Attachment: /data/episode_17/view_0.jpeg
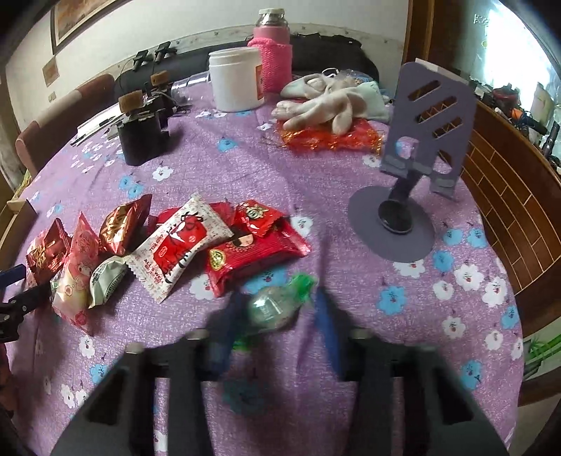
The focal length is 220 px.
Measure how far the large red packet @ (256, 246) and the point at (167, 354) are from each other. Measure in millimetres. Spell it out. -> eighty millimetres
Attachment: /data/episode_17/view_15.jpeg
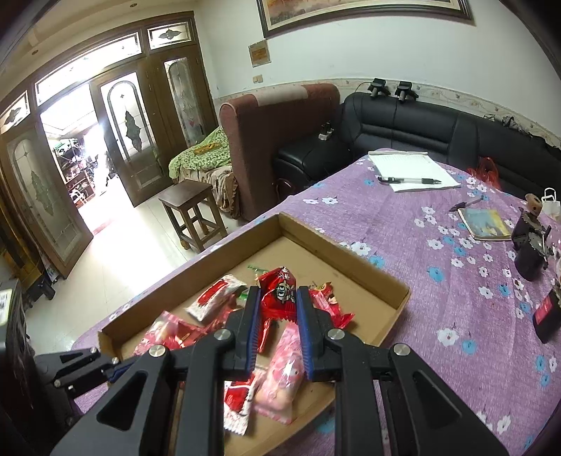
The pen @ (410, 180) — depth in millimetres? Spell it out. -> three hundred eighty-five millimetres
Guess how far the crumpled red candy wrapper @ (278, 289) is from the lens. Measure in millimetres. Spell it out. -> one hundred twenty millimetres
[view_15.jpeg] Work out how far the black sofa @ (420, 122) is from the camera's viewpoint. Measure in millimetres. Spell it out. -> nine hundred forty-five millimetres
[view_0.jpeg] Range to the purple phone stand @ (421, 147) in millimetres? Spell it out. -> one hundred seven millimetres
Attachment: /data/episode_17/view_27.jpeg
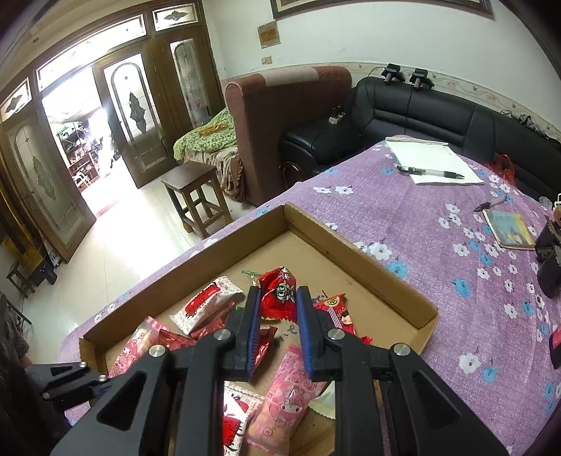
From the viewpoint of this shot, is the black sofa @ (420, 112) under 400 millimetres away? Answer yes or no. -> no
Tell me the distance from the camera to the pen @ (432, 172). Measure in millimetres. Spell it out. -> three hundred twenty millimetres
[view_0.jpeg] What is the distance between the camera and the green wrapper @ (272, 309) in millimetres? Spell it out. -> one hundred eleven millimetres
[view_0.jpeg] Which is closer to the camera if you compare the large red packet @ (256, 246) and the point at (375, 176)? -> the large red packet @ (256, 246)
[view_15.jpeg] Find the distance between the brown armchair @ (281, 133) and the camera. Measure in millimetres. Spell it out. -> one thousand two hundred fifty-nine millimetres
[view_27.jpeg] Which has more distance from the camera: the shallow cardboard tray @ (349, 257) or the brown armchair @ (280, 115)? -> the brown armchair
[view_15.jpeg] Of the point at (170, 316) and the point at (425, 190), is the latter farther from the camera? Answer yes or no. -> yes
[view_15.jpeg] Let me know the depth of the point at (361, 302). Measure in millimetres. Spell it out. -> two hundred fifteen millimetres
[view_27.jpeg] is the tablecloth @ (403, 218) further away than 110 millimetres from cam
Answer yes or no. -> yes
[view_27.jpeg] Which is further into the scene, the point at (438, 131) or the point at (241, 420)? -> the point at (438, 131)
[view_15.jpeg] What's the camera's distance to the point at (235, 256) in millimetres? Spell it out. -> two hundred eighty-one millimetres
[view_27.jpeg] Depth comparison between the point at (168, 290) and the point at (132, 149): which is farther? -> the point at (132, 149)
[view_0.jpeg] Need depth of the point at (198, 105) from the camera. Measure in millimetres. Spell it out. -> three hundred twenty-eight millimetres
